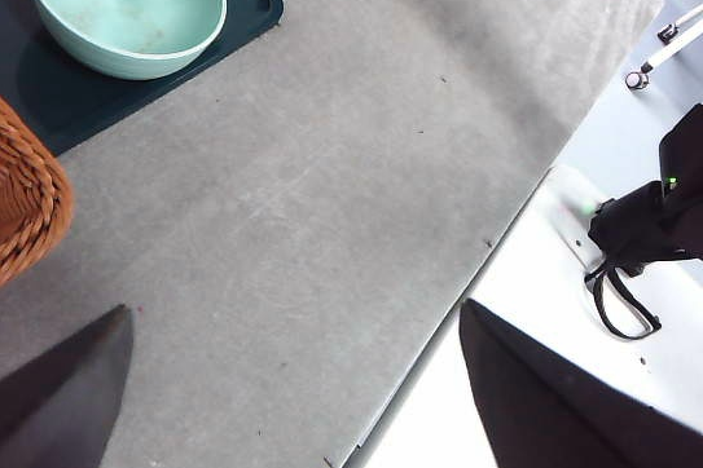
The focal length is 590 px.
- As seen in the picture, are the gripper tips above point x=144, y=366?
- Yes.
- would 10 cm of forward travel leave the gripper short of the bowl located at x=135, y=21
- yes
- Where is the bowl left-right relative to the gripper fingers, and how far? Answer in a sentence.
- With respect to the gripper tips, the lateral displacement of the bowl is 11.8 cm left.
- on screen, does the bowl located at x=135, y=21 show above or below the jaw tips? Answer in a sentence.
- In the photo, the bowl located at x=135, y=21 is above the jaw tips.
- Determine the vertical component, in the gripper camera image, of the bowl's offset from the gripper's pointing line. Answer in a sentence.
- From the hand camera's perspective, the bowl is offset from the gripper centerline by 2.9 cm up.
